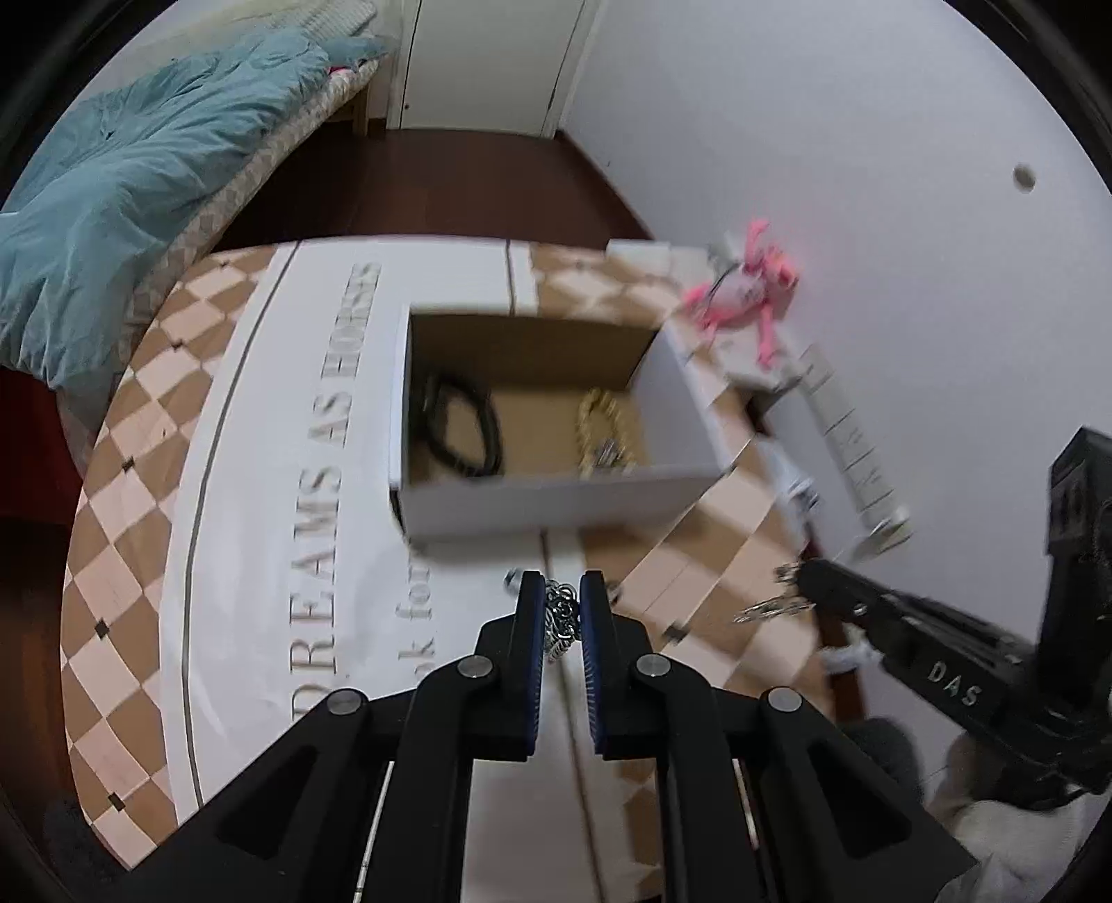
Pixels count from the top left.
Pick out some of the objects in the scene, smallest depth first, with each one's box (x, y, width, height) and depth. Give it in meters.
black bracelet: [418, 372, 85, 107]; 0.246 m
gold beaded bracelet: [577, 388, 59, 89]; 0.294 m
white cardboard box: [389, 311, 341, 229]; 0.298 m
white power strip: [800, 345, 111, 209]; 0.569 m
pink plush toy: [684, 219, 115, 151]; 0.754 m

